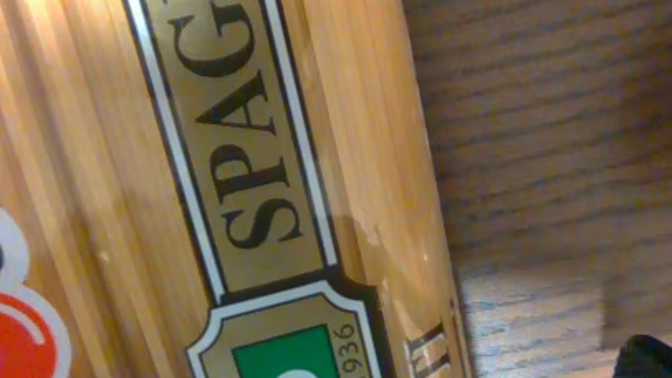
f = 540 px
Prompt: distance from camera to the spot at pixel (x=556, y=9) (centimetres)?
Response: Its depth is about 8.9 cm.

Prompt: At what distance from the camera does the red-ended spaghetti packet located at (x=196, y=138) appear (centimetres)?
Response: 6.5 cm or so.

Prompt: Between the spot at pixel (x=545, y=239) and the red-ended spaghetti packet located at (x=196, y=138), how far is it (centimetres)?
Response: Estimated: 6.7 cm.

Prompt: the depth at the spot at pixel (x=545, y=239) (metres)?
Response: It's roughly 0.099 m from the lens.

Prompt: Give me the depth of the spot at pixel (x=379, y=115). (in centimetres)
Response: Around 6.8 cm.

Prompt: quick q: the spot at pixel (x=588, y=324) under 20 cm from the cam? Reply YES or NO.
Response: YES

